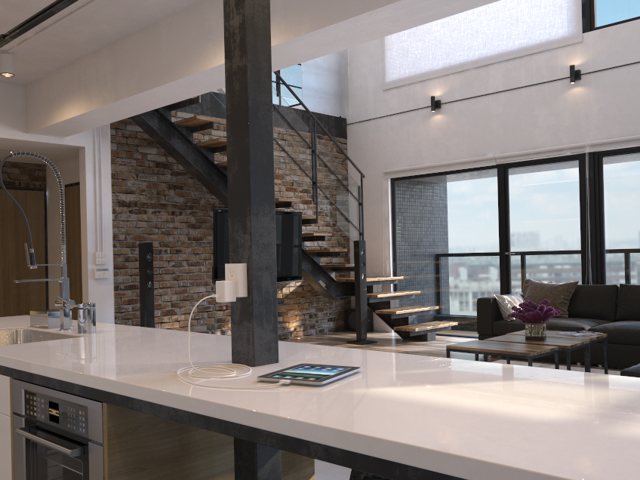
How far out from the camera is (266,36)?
1.97 metres

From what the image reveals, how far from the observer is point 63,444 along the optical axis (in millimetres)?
1943

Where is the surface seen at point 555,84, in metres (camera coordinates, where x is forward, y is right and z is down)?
(7.39, 2.54, -1.69)

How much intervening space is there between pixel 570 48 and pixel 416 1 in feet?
15.4

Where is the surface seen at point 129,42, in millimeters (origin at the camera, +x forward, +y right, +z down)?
(4867, -1390, -1438)

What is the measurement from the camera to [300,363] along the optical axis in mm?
1936

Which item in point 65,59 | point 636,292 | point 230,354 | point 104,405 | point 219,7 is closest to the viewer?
point 104,405

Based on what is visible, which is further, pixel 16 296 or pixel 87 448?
pixel 16 296

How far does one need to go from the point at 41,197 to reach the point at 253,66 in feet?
22.3

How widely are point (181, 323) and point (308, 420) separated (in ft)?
20.4

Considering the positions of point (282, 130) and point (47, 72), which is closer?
point (47, 72)

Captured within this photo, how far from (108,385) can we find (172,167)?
5735mm

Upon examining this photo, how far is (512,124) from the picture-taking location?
25.3ft

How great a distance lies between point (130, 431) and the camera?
1815mm

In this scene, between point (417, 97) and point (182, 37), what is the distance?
473 centimetres

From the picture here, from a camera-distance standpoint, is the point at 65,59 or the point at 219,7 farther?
the point at 65,59

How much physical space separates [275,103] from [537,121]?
2.91 metres

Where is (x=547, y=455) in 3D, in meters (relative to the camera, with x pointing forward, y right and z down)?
(1.01, 0.34, 0.32)

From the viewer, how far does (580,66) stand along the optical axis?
284 inches

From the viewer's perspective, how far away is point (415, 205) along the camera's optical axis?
8700mm

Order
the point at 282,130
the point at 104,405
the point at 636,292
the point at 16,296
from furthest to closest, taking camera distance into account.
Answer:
the point at 16,296
the point at 282,130
the point at 636,292
the point at 104,405

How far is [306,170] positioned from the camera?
739 centimetres

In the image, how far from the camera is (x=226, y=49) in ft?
6.46
